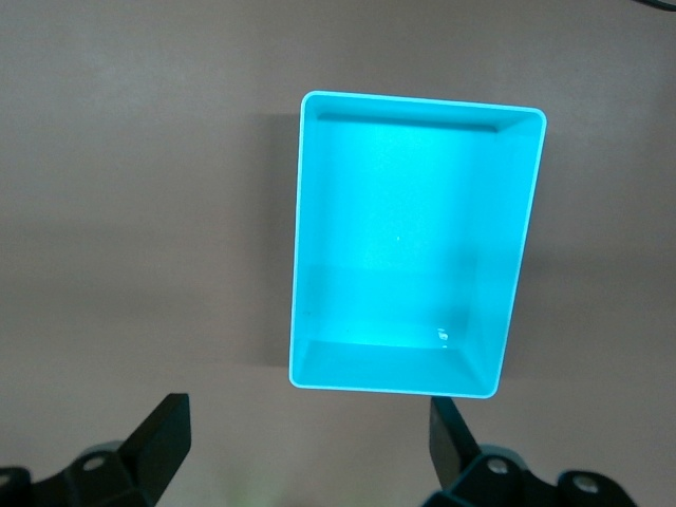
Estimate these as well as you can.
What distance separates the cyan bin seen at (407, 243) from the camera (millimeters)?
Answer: 517 mm.
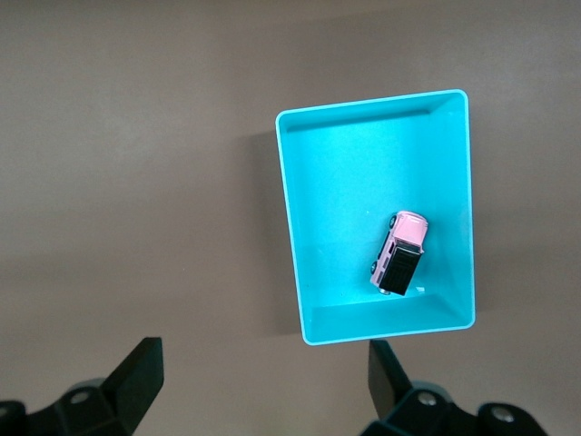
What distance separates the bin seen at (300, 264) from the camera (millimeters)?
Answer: 494 mm.
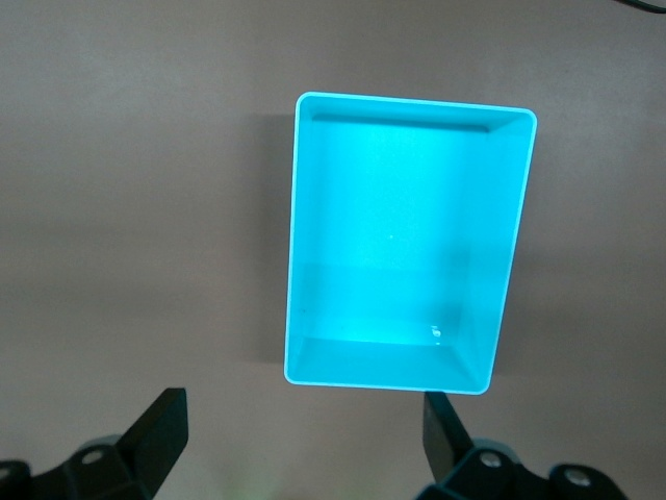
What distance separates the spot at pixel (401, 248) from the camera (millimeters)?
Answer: 520 mm.
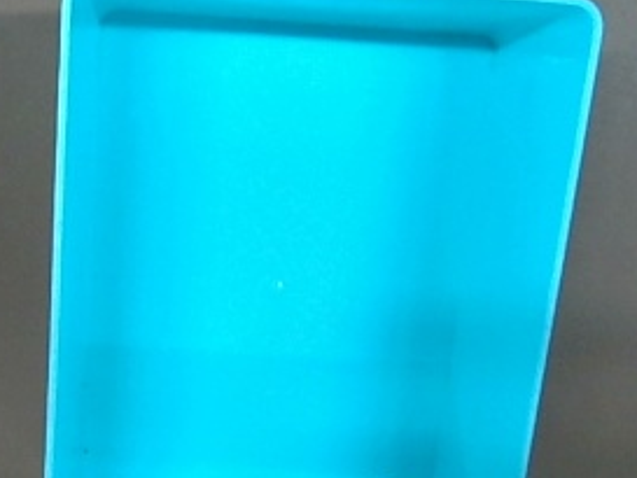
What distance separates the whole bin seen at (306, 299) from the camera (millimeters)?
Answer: 525 mm.
